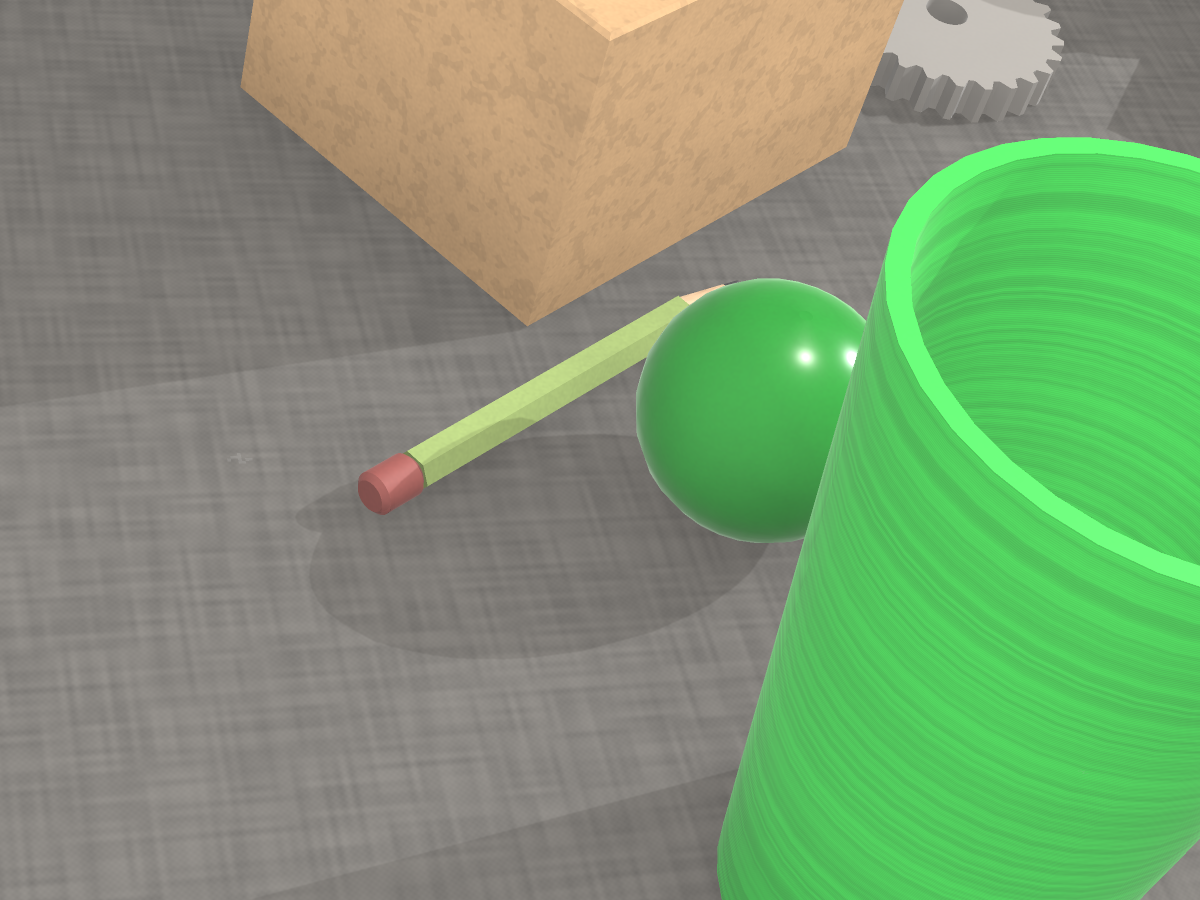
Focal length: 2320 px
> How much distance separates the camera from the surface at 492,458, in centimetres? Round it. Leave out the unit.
38
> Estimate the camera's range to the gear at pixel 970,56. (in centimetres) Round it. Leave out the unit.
48
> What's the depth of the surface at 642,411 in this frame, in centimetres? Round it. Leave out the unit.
37
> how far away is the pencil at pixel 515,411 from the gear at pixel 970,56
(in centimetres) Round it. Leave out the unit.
16
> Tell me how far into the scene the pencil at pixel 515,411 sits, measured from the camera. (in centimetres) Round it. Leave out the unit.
38
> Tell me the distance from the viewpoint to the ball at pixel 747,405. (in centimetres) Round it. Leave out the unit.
35
